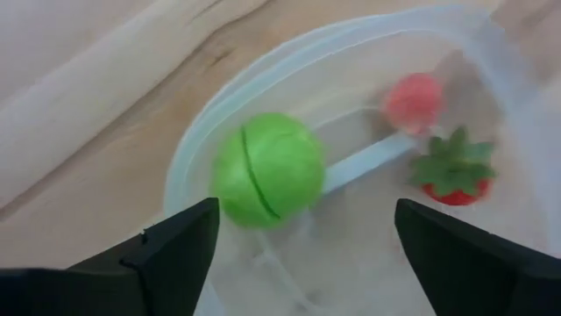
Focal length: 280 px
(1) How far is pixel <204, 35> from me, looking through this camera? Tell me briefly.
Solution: It's roughly 149 mm from the lens.
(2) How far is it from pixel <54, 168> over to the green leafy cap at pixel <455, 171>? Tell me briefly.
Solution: Somewhere around 199 mm.
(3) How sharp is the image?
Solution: Blurry and soft
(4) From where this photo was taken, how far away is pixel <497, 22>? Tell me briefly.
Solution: Depth: 172 mm.
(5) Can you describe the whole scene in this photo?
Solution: A pale, translucent container holds a rounded green object, a small pinkish-red object and a red strawberry-like item with green leaves. It rests on a light tan surface, with a long pale object at the upper left. Two dark gripper fingers reach in from the bottom of the view.
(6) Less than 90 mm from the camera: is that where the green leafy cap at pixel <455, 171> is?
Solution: No.
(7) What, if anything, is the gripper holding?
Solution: Nothing; its fingers are open
